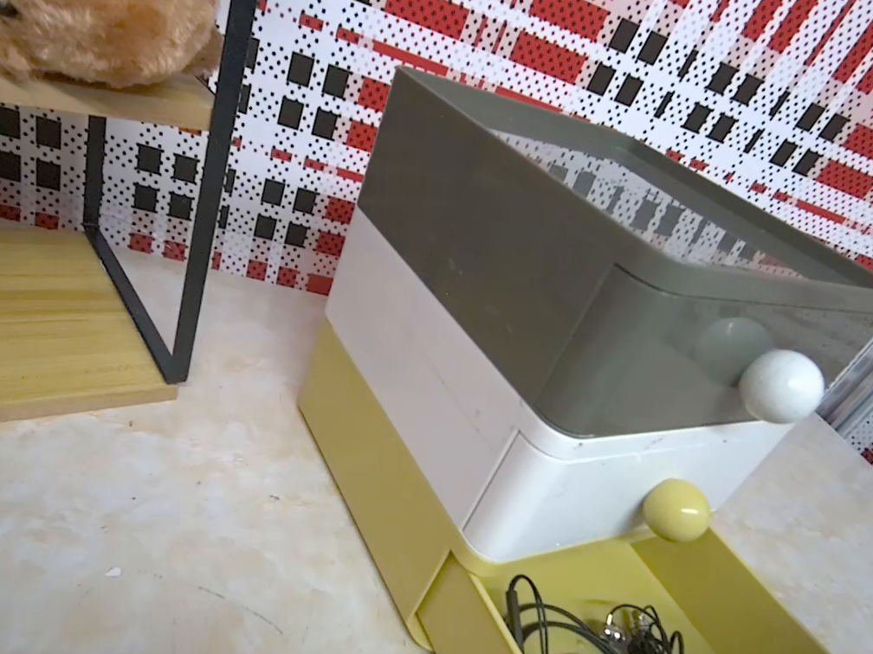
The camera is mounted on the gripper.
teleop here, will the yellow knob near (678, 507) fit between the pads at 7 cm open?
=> yes
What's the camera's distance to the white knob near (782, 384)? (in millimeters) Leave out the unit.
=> 234
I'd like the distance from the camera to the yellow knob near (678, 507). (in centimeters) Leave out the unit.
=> 27.4
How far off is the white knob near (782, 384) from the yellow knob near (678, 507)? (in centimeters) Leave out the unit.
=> 6.9
